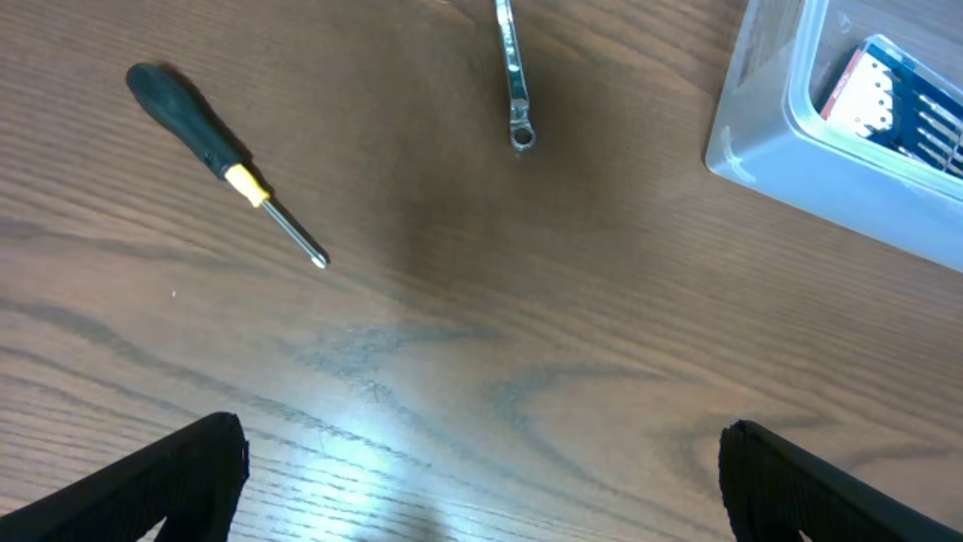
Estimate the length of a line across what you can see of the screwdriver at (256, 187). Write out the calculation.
True size: about 14.7 cm
Edge pixels: (134, 65), (327, 258)
Size in pixels = sqrt((327 - 134)^2 + (258 - 65)^2) = 273 px
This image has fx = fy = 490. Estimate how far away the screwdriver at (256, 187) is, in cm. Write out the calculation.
Distance = focal length * true size / size in pixels = 490 * 14.7 / 273 = 26.4 cm
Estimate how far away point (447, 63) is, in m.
0.30
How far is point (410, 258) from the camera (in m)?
0.29
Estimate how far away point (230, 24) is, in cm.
28.7
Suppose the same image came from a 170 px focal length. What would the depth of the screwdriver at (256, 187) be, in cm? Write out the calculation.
Distance = focal length * true size / size in pixels = 170 * 14.7 / 273 = 9.2 cm
